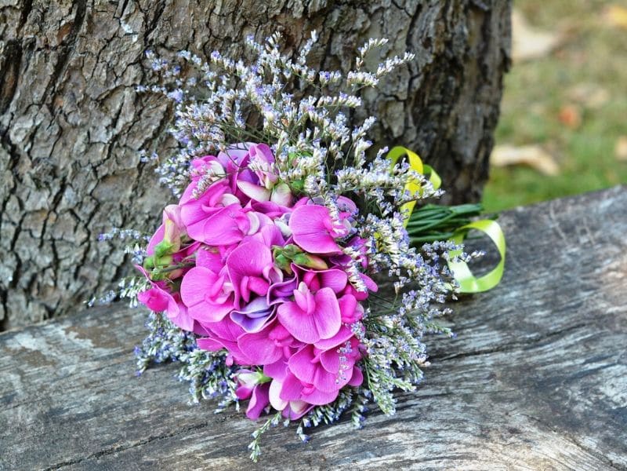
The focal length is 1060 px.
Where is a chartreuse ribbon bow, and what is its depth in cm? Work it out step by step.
Pixel: (459, 232)
Edge pixels: (396, 146), (494, 286)
Apparent span = sqrt((494 - 396)^2 + (286 - 146)^2) = 171 px
Real span ≈ 11.7 cm
Distance = focal length * real span / apparent span = 1060 * 11.7 / 171 = 72.5 cm
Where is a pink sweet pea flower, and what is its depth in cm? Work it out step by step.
Pixel: (325, 366)
Edge pixels: (291, 370), (358, 358)
Apparent span = sqrt((358 - 291)^2 + (370 - 358)^2) = 68 px
Real span ≈ 3.9 cm
Distance = focal length * real span / apparent span = 1060 * 3.9 / 68 = 60.8 cm
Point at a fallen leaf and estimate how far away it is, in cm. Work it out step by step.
Pixel: (524, 158)
Edge pixels: (492, 151), (559, 167)
Apparent span = sqrt((559 - 492)^2 + (167 - 151)^2) = 69 px
Real span ≈ 8.0 cm
Distance = focal length * real span / apparent span = 1060 * 8.0 / 69 = 122.9 cm
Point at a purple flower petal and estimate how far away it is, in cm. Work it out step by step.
Pixel: (313, 229)
Edge pixels: (297, 207), (329, 253)
Apparent span = sqrt((329 - 297)^2 + (253 - 207)^2) = 56 px
Real span ≈ 3.1 cm
Distance = focal length * real span / apparent span = 1060 * 3.1 / 56 = 58.7 cm
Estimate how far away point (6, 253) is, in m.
0.753
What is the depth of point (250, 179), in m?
0.627
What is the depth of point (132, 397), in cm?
66.4
